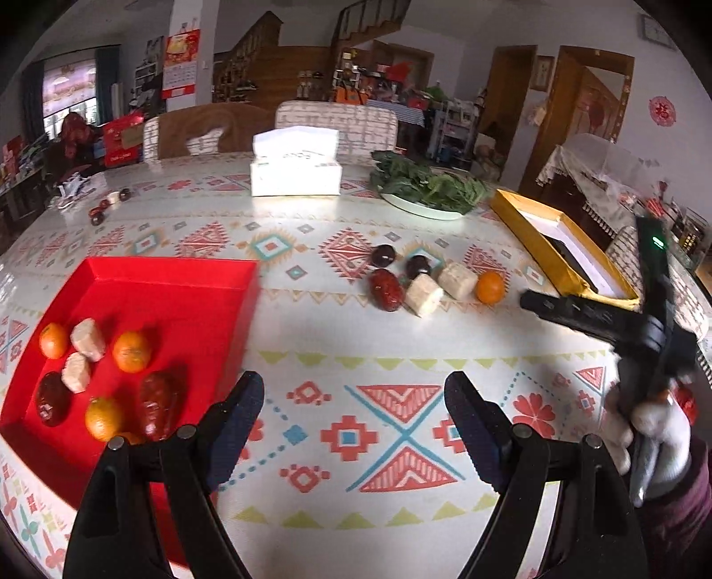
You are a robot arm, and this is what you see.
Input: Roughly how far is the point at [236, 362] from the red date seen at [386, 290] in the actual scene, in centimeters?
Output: 13.8 cm.
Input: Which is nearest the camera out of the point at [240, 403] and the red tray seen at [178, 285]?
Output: The point at [240, 403].
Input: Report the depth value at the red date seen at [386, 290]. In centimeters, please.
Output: 23.9 cm.
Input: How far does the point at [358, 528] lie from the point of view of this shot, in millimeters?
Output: 123 mm.
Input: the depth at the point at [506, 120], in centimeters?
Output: 248.9 cm.
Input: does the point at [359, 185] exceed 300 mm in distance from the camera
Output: Yep.
